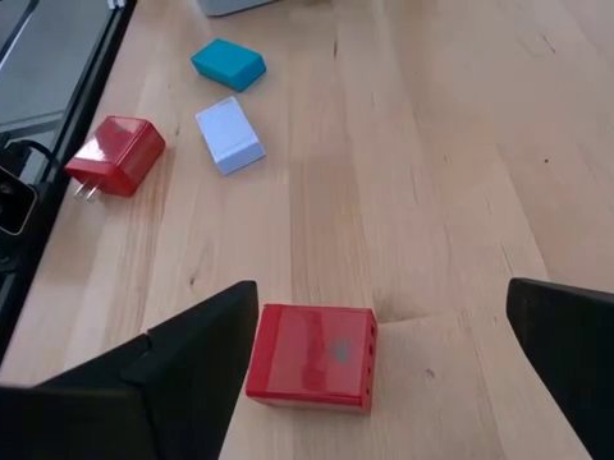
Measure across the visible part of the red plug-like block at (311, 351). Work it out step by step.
True size ≈ 4.5 cm
Endpoints: (307, 406), (315, 307)
Apparent size = √((315 - 307)² + (406 - 307)²) = 99 px
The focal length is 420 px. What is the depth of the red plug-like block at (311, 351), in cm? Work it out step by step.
Depth = focal length · true size / apparent size = 420 · 4.5 / 99 = 19.1 cm
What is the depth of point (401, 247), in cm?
24.5
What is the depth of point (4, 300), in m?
0.277
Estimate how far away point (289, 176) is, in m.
0.293
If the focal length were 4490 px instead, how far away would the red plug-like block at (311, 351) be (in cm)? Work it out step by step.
Depth = focal length · true size / apparent size = 4490 · 4.5 / 99 = 204.1 cm
